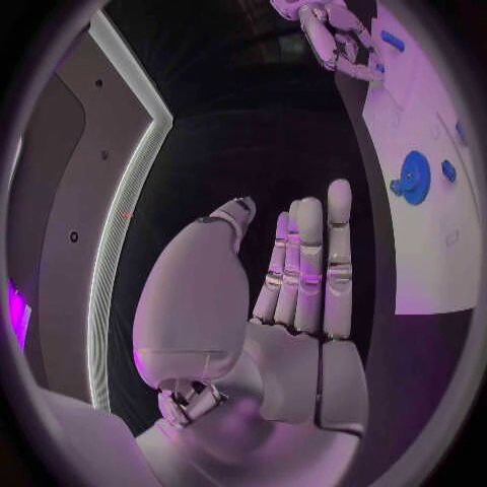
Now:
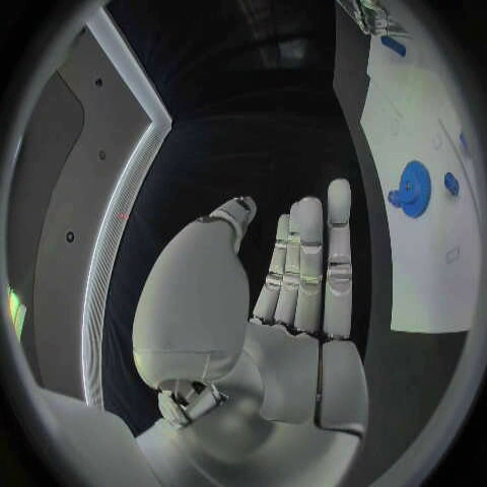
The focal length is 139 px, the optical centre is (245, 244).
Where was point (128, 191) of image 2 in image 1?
[130, 190]
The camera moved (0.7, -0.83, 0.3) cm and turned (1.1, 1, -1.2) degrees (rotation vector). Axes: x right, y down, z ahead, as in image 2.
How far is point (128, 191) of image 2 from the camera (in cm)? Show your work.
In image 1: (130, 190)
Lens distortion: too large to triangulate
Depth by eye ≈ 101.3 cm
